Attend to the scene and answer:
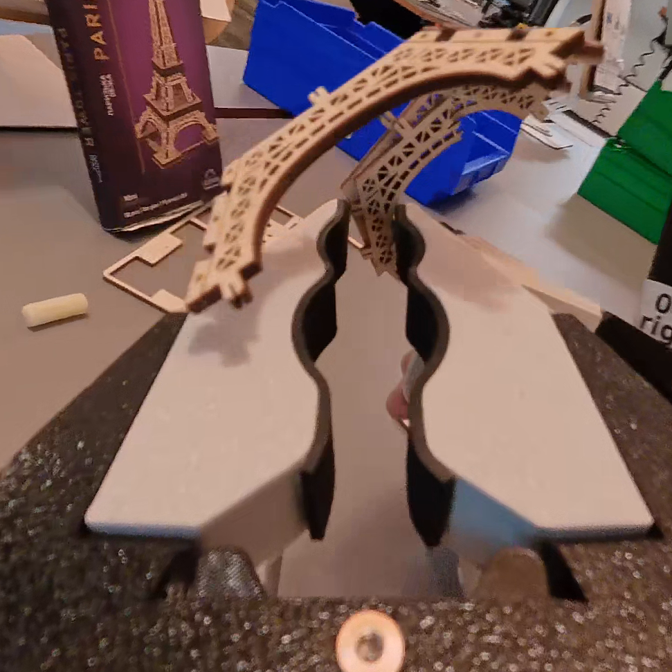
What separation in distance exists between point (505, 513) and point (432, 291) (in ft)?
0.145

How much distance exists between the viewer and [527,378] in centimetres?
8.3

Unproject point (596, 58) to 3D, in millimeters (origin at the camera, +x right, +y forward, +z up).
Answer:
(46, 90, 49)

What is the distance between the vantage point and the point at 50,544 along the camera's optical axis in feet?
0.223

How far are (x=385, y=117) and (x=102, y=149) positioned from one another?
0.711ft

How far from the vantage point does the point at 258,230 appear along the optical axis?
0.298 ft

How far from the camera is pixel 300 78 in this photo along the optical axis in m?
0.571

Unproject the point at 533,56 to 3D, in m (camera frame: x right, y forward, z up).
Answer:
(0.033, 0.086, 0.047)

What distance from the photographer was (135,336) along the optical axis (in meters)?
0.279

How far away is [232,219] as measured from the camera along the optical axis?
0.094m

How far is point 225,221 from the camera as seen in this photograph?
0.095 metres

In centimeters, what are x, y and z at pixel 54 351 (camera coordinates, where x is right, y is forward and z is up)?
(-12.1, 25.4, -0.4)

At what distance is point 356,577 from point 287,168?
0.617ft

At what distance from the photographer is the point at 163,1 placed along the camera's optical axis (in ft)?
1.011

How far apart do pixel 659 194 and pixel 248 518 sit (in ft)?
3.168

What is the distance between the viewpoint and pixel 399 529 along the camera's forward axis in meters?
0.260
